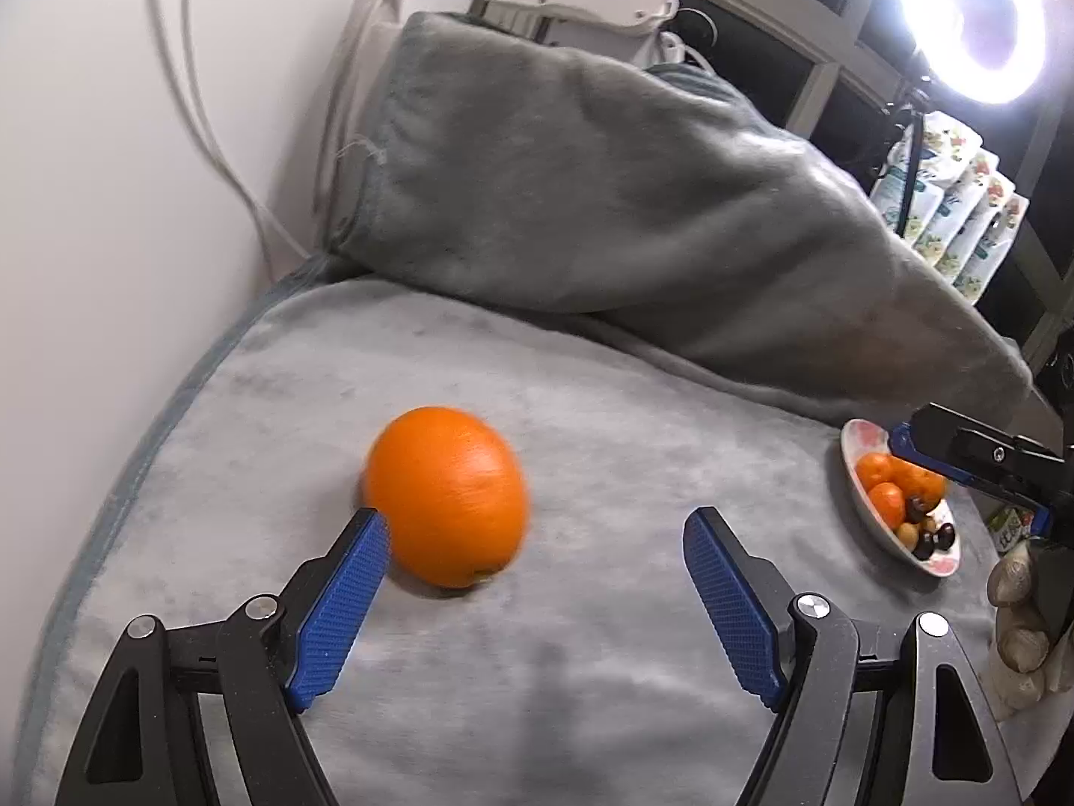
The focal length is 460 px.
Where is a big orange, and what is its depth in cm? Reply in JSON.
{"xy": [443, 479], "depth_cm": 15.8}
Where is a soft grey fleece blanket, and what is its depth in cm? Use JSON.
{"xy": [531, 178], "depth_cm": 28.2}
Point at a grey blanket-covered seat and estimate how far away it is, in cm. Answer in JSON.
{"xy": [680, 292], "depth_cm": 32.5}
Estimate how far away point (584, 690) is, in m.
0.158
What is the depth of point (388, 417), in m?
0.233
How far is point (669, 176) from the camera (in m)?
0.266
